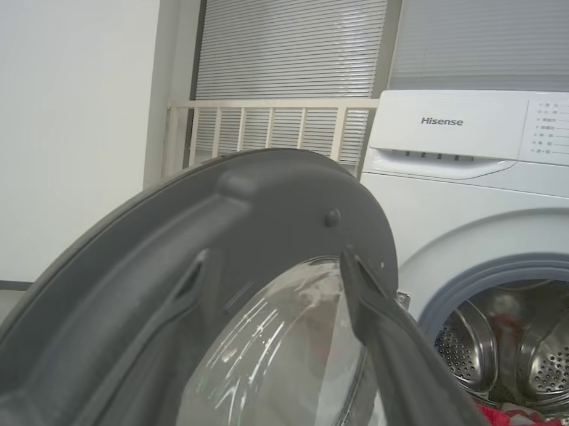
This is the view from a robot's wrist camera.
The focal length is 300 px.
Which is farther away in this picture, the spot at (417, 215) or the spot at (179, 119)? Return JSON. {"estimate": "spot at (179, 119)"}
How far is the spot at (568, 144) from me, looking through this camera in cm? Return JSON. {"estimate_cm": 36.4}
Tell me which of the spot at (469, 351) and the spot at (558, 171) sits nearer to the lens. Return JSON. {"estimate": "spot at (558, 171)"}
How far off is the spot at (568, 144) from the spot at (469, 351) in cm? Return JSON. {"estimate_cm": 59.0}
